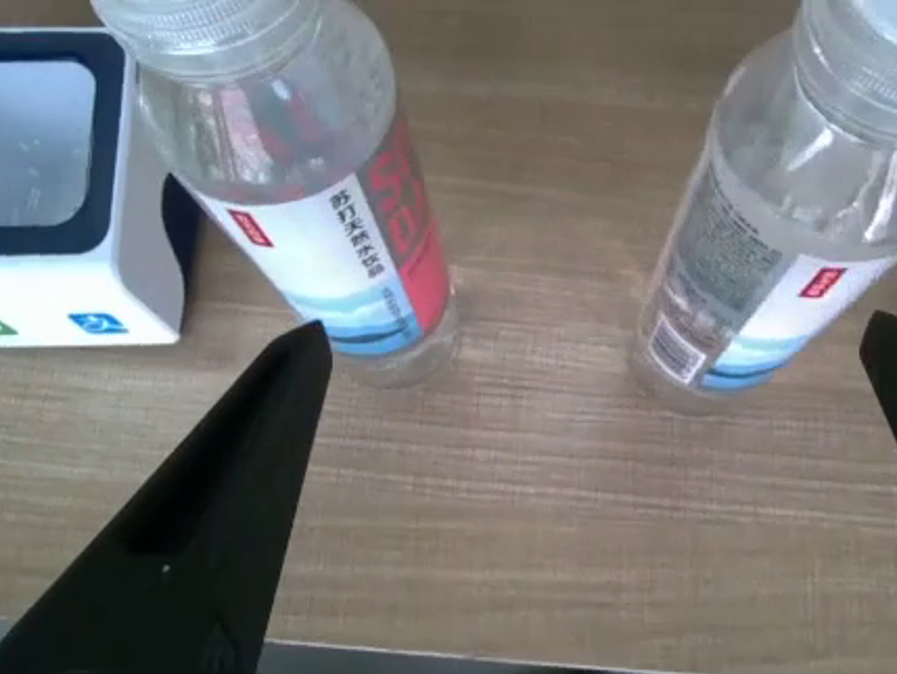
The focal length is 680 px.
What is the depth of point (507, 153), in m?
0.34
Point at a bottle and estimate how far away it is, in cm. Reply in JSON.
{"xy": [274, 118], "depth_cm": 13.8}
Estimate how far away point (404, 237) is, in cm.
19.5
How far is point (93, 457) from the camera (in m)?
0.29
